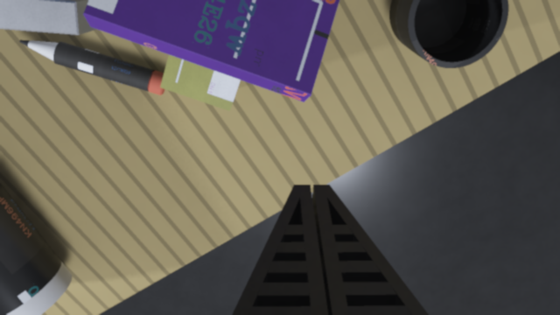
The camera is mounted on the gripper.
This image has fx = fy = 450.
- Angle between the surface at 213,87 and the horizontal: 0 deg
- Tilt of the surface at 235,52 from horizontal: 30 deg
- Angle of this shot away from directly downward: 22 deg
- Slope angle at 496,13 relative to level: 89 deg
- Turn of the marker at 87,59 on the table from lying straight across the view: 18 deg
